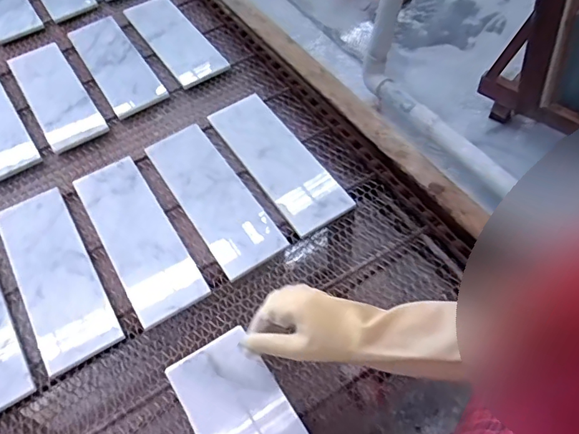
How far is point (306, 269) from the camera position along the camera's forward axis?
0.73m

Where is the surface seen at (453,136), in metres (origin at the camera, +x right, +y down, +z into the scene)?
(0.676, -0.334, 2.020)

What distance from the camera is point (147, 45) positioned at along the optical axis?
1105 mm

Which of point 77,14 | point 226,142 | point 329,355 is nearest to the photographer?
point 329,355

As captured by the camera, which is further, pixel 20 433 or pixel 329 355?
pixel 20 433

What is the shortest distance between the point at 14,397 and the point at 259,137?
1.783 ft

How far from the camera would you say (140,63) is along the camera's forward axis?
103.7 centimetres

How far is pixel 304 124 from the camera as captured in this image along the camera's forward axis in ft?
3.05

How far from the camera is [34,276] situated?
0.74 metres

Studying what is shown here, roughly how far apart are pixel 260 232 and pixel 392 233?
205mm

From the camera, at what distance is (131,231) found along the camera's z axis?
77.6 cm

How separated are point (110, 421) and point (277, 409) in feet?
0.75

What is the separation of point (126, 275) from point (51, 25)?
0.79m

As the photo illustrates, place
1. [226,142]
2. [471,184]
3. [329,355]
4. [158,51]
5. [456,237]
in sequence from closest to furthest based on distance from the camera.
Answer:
1. [329,355]
2. [456,237]
3. [226,142]
4. [158,51]
5. [471,184]

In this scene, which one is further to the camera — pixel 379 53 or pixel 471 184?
pixel 379 53

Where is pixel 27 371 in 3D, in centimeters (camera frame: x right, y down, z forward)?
(-35.4, 20.9, 66.2)

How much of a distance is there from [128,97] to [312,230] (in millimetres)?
489

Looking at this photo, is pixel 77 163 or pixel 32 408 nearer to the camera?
pixel 32 408

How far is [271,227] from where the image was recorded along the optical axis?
30.04 inches

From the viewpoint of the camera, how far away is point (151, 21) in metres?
1.14

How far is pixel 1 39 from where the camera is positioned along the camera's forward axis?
45.01 inches

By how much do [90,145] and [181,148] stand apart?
19.0cm

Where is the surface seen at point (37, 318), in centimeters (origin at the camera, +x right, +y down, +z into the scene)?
(-36.0, 14.5, 69.9)
